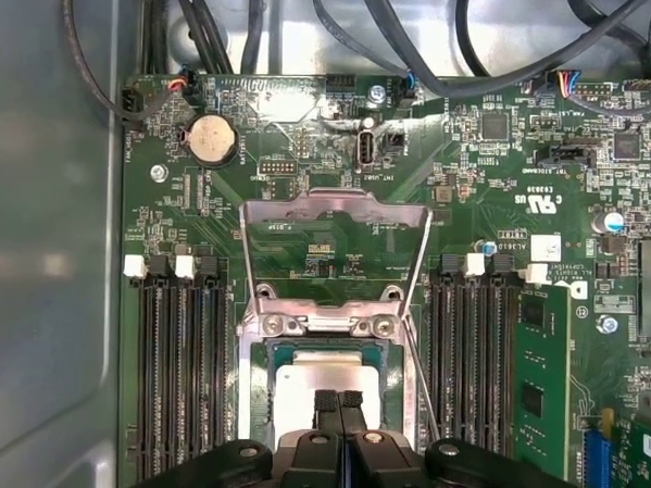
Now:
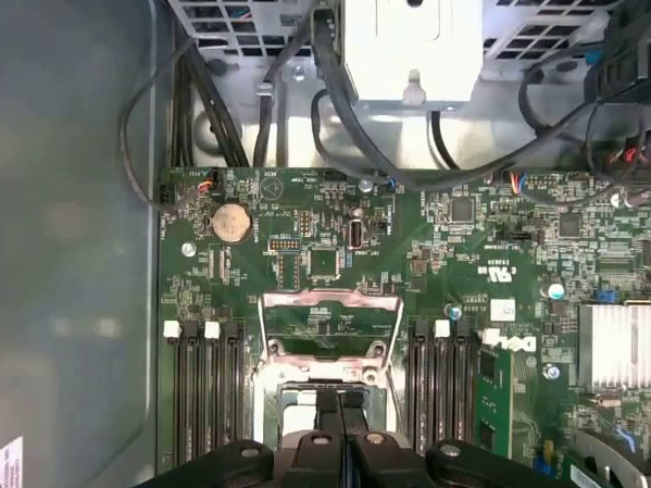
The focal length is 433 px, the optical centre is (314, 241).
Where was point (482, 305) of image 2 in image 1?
[520, 243]
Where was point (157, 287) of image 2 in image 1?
[120, 220]
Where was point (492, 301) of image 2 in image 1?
[533, 237]
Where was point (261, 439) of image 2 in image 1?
[247, 409]
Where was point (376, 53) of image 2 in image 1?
out of view
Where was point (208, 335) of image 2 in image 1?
[180, 273]
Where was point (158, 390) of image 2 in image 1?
[120, 348]
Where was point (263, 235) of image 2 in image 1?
[251, 156]
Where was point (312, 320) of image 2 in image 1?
[311, 260]
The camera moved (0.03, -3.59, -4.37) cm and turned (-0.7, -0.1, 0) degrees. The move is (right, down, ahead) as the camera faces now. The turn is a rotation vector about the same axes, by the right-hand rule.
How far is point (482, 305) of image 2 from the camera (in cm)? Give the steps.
Match in image 1: (520, 243)
Lens distortion: small
Corrected for the turn = (520, 243) rotated by (0.7, 0.1, 0) degrees = (521, 238)
Parallax in y = 238 - 305 = -67 px
Pixels from centre = 238 - 241 = -3 px
Depth = (focal length * move down - pixels from centre * move ahead) / parallax = (433 * (-3.59) - (-3) * (-4.37)) / (-67) = (-1554.47 - 13.11) / (-67) = -1567.58 / (-67) = 23.4 cm
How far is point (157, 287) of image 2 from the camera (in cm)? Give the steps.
Match in image 1: (120, 220)
Lens distortion: small
Corrected for the turn = (120, 220) rotated by (0.7, 0.1, 0) degrees = (121, 215)
Parallax in y = 215 - 287 = -72 px
Pixels from centre = 215 - 241 = -26 px
Depth = (focal length * move down - pixels from centre * move ahead) / parallax = (433 * (-3.59) - (-26) * (-4.37)) / (-72) = (-1554.47 - 113.62) / (-72) = -1668.09 / (-72) = 23.2 cm
